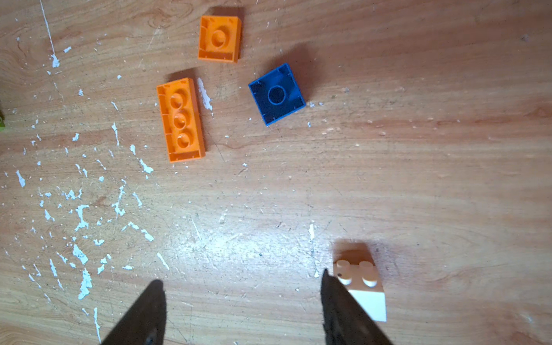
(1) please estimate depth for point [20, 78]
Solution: 25.1 cm.
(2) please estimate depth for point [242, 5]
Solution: 19.7 cm.
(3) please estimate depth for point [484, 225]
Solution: 20.2 cm.
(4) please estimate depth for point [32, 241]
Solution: 29.0 cm.
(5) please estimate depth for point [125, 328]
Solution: 7.1 cm.
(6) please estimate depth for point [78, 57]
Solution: 23.2 cm.
